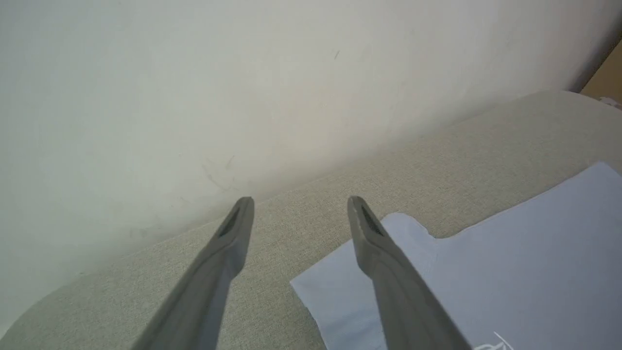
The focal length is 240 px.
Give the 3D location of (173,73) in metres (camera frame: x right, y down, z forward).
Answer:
(-0.162, -0.113, 0.281)

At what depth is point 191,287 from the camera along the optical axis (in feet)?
0.206

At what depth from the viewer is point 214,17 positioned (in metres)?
0.263

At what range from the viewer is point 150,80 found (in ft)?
0.905

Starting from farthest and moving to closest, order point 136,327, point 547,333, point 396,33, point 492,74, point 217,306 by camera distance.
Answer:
point 492,74 > point 396,33 > point 136,327 > point 547,333 > point 217,306

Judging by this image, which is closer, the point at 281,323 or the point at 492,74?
the point at 281,323

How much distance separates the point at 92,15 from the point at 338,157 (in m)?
0.409

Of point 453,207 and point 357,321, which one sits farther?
point 453,207

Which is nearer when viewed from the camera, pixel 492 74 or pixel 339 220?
pixel 339 220

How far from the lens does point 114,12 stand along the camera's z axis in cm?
22.4

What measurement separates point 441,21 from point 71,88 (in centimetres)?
52.2

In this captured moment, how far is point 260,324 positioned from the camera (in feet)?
0.740

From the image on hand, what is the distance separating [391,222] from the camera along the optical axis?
0.929ft

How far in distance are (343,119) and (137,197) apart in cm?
36.4

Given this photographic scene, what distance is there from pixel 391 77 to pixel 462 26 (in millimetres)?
155

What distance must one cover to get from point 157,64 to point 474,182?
1.399ft

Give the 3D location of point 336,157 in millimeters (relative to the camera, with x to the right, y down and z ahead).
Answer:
(55, -22, 493)

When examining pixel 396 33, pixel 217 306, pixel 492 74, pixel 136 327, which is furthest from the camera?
pixel 492 74

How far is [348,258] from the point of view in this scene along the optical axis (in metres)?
0.261

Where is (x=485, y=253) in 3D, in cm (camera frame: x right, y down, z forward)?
(18.7, 9.0, 24.7)

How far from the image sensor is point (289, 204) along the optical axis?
0.330m

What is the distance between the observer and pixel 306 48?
1.079 feet

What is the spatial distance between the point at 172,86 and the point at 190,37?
6.3 centimetres
